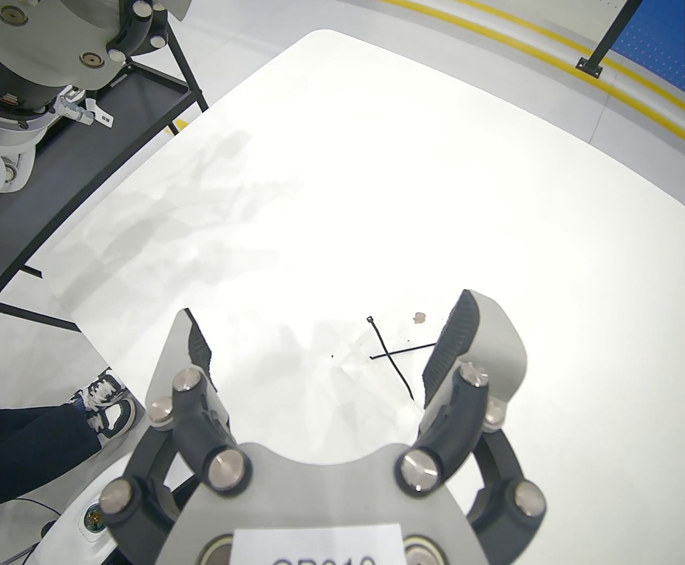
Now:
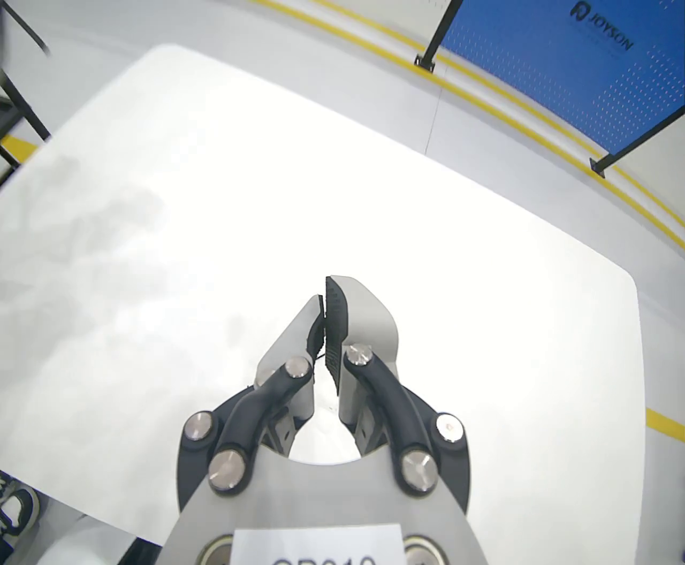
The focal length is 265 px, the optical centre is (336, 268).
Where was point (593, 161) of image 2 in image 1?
out of view
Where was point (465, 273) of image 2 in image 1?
[630, 302]
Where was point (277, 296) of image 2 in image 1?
[382, 274]
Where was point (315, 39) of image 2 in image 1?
[463, 43]
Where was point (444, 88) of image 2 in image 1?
[612, 95]
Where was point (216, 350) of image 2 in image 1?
[312, 312]
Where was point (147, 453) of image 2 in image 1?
[229, 389]
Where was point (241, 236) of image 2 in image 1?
[358, 208]
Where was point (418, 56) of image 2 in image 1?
[582, 60]
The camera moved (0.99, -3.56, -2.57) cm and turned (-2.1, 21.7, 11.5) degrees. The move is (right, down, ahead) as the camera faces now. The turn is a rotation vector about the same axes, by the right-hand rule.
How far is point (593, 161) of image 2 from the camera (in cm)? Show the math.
Match in image 1: out of view, so can't triangulate
Depth ~ 186.0 cm
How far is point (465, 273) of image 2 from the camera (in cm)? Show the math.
Match in image 1: (630, 302)
Lens distortion: too large to triangulate
Depth ~ 39.2 cm
